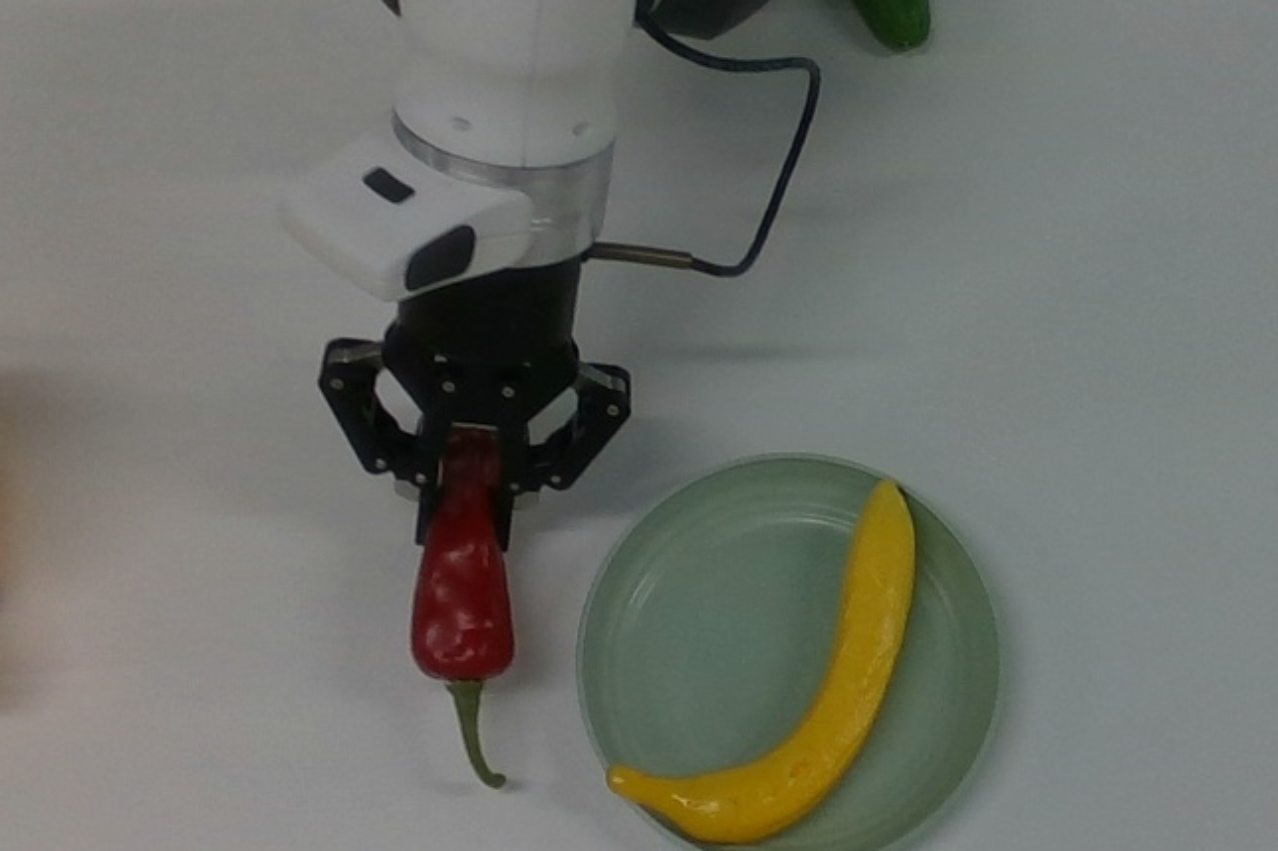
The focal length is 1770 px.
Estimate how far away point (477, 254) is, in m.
0.680
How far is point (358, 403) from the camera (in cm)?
76.9
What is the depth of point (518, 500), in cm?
81.6
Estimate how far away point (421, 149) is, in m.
0.678
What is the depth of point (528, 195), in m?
0.677
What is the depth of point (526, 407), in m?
0.779
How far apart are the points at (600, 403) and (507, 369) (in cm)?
4.5
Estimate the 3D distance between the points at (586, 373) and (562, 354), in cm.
2.0
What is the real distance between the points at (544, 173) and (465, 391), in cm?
13.7
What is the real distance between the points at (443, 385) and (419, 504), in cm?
7.7
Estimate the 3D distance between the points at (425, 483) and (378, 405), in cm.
4.1
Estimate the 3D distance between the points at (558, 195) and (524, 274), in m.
0.045
